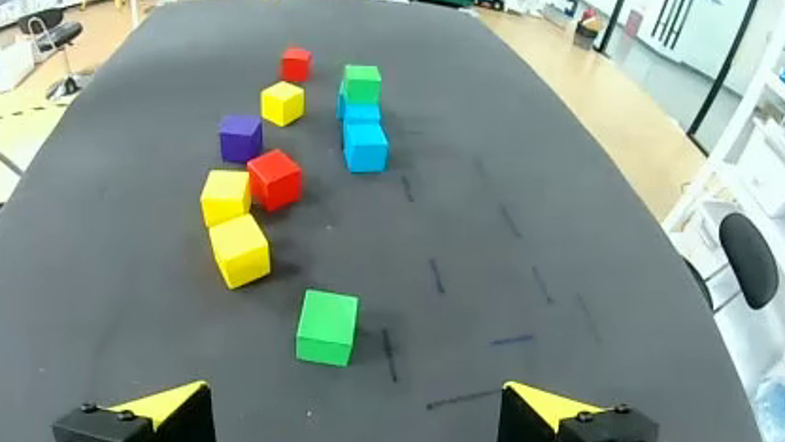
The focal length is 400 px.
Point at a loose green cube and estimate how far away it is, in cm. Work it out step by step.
Pixel: (331, 325)
Opposite edges: (321, 362), (332, 293)
Span in pixels = sqrt((332 - 321)**2 + (362 - 293)**2) = 70 px
Real span ~ 3.9 cm
Depth = focal length * real span / span in pixels = 400 * 3.9 / 70 = 22.3 cm
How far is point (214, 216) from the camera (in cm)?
26.3
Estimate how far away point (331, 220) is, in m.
0.298
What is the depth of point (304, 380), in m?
0.216
